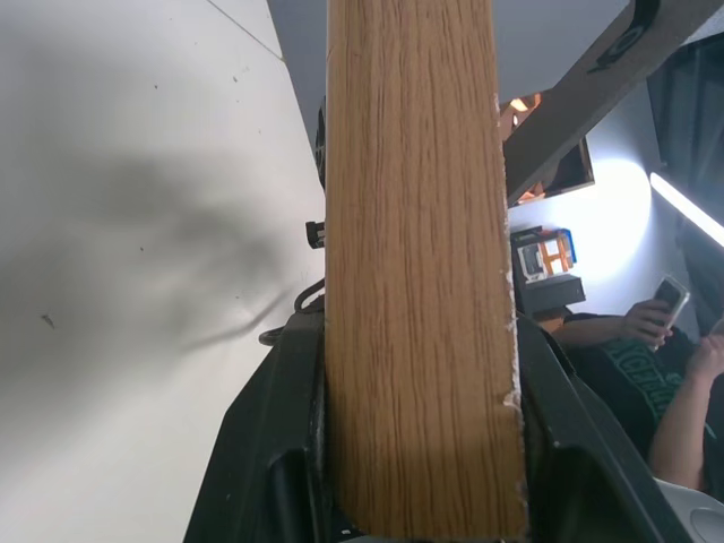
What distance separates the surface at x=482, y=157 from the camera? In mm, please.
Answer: Somewhere near 70 mm.
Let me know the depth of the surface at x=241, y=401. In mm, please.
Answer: It's 66 mm away.
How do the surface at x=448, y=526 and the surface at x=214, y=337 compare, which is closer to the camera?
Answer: the surface at x=448, y=526
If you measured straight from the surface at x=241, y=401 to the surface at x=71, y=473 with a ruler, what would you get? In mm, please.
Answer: Straight line: 130 mm.
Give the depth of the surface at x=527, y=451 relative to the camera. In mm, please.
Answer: 62 mm.
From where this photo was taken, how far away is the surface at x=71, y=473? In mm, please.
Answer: Roughly 152 mm.
